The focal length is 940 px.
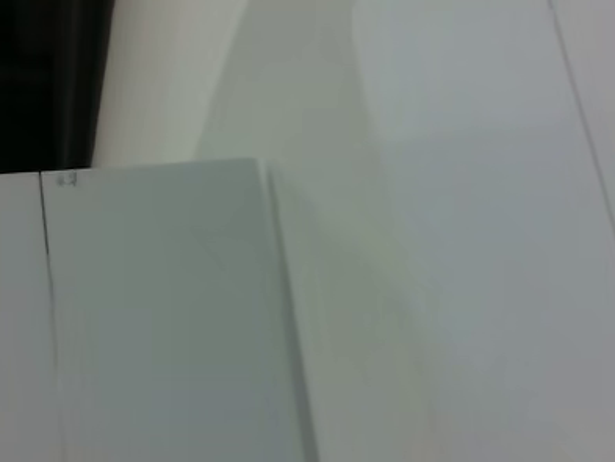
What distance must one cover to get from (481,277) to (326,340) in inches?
17.33

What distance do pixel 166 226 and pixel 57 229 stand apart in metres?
0.17

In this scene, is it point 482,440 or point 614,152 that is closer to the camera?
point 614,152

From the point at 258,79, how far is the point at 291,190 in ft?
0.70

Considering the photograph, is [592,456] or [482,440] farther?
[482,440]

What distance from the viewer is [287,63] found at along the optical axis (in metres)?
1.34

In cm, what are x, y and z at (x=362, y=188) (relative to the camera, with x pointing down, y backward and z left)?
(-4.9, -111.6, -6.4)

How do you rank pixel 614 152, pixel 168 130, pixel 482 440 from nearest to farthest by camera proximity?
pixel 614 152
pixel 482 440
pixel 168 130

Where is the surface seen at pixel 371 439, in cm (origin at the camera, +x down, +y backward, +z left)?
(25.1, -113.3, -7.7)

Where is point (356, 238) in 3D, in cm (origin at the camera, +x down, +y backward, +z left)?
(1.0, -114.3, -5.8)

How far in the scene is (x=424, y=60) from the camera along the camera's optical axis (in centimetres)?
94.5

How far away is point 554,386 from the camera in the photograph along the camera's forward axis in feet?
2.51

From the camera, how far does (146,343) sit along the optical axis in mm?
1393

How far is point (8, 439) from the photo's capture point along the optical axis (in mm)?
1314

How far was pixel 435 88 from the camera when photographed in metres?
0.93

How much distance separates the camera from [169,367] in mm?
1384

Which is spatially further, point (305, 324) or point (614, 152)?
point (305, 324)

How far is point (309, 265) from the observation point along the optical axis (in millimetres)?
1314

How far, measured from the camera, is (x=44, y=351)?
1.37 meters

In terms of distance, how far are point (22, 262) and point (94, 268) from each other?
0.11 metres

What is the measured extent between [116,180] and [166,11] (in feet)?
2.29

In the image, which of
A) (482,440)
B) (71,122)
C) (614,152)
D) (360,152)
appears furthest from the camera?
(71,122)

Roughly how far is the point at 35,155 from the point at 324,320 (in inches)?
113.77
